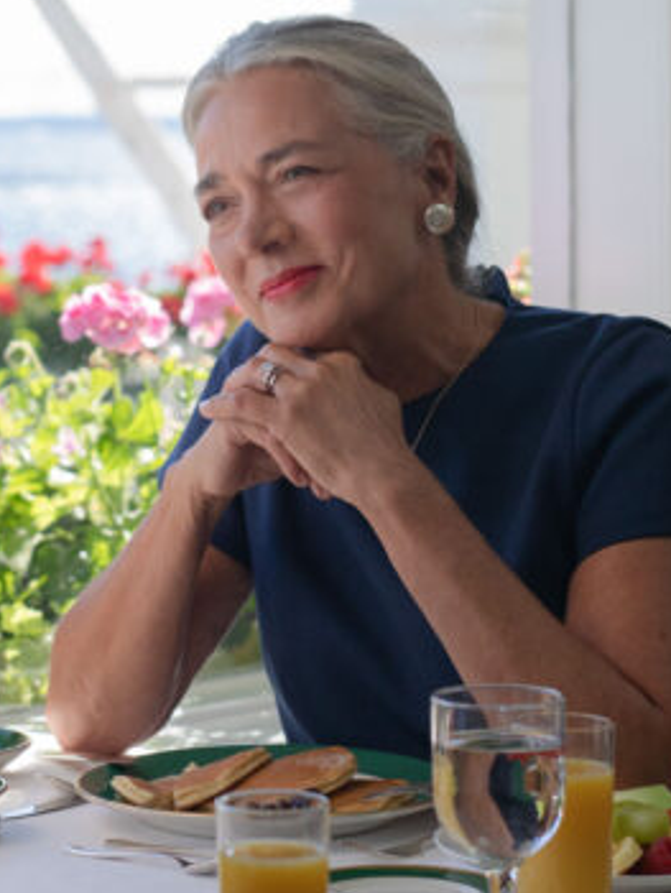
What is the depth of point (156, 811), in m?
1.693
